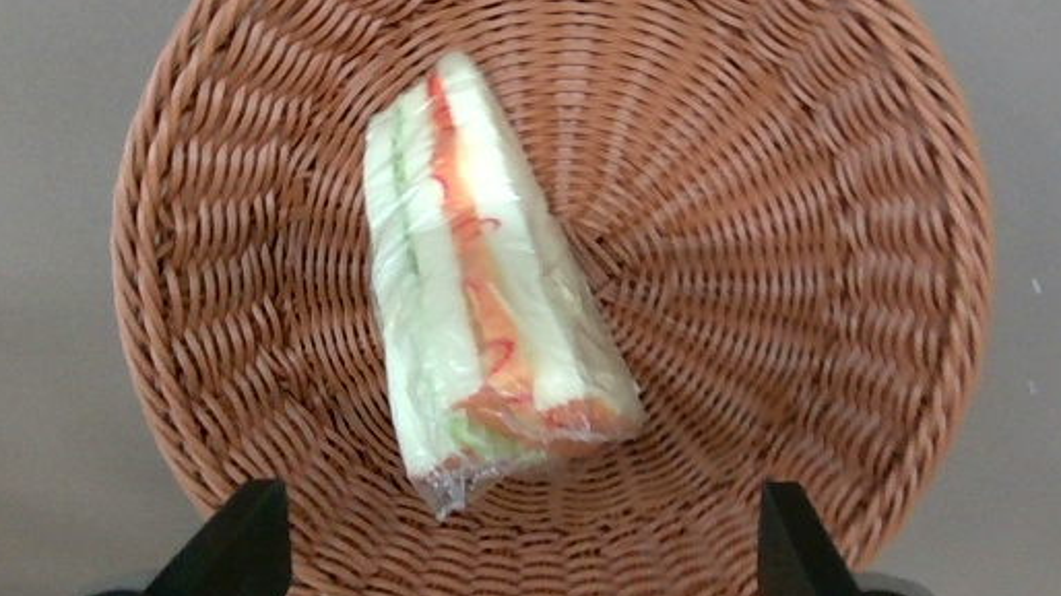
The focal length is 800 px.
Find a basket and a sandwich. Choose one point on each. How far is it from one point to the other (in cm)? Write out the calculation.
Basket: pixel (793, 143), depth ≈ 29.7 cm
Sandwich: pixel (488, 289), depth ≈ 20.7 cm
Difference across the image ≈ 11.3 cm
Depth difference = 29.7 − 20.7 = 9.0 cm
Total distance = √(difference across the image² + depth difference²) = √(11.3² + 9.0²) = 14.4 cm
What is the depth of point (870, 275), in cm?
29.3
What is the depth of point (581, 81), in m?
0.298
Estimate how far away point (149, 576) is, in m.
0.337
